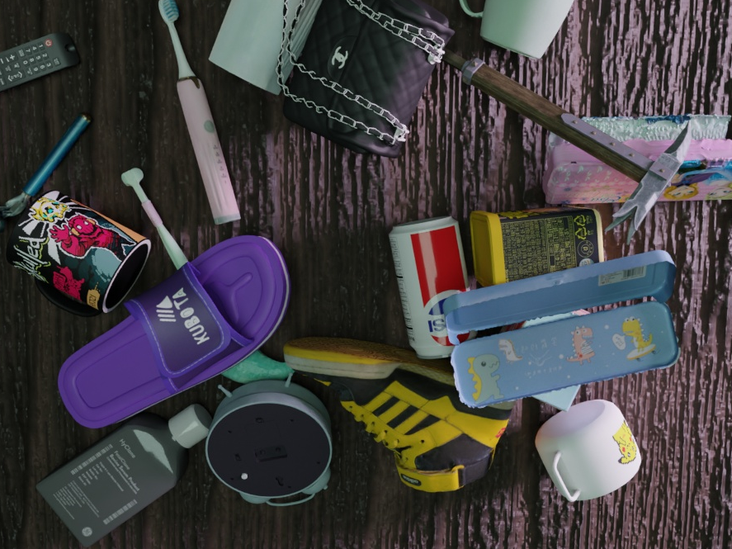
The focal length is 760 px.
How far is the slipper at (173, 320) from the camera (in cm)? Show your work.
Edges: (66, 407), (285, 265)
Physical size parallel to the image plane: about 24.9 cm
Apparent size = sqrt((285 - 66)^2 + (407 - 265)^2) = 261 px
Distance = focal length * physical size / apparent size = 760 * 24.9 / 261 = 72.5 cm
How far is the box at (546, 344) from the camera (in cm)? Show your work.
Edges: (451, 356), (669, 308)
Physical size parallel to the image plane: about 20.2 cm
Apparent size = sqrt((669 - 451)^2 + (356 - 308)^2) = 223 px
Distance = focal length * physical size / apparent size = 760 * 20.2 / 223 = 68.8 cm
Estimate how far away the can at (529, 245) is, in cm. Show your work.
Edges: (471, 249), (603, 238)
Physical size parallel to the image plane: about 12.6 cm
Apparent size = sqrt((603 - 471)^2 + (249 - 238)^2) = 132 px
Distance = focal length * physical size / apparent size = 760 * 12.6 / 132 = 72.5 cm
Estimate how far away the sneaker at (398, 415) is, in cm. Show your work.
Edges: (288, 341), (486, 469)
Physical size parallel to the image plane: about 23.7 cm
Apparent size = sqrt((486 - 288)^2 + (469 - 341)^2) = 236 px
Distance = focal length * physical size / apparent size = 760 * 23.7 / 236 = 76.3 cm
